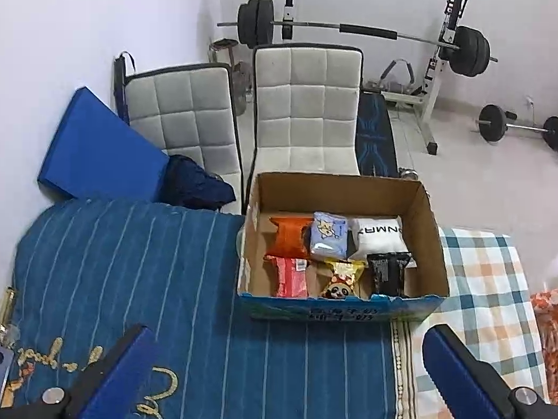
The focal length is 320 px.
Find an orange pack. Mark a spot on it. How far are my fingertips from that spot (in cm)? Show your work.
Where the fingertips would meet: at (286, 311), depth ≈ 13.1 cm
Orange pack: at (286, 236), depth ≈ 58.5 cm
Ahead = object depth - fingertip depth = 58.5 - 13.1 = 45.4 cm
Right of the fingertips ≈ -0.1 cm
Down from the fingertips ≈ -1.8 cm
Total distance = √(ahead² + right² + down²) = √(45.4² + (-0.1)² + (-1.8)²) = 45.4 cm
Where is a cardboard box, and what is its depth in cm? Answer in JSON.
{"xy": [431, 236], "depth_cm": 53.2}
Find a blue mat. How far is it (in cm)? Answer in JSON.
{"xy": [94, 156], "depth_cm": 73.3}
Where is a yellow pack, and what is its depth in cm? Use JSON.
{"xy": [340, 278], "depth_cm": 54.1}
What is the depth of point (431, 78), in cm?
180.3
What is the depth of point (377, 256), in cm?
54.5
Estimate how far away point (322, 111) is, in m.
1.135
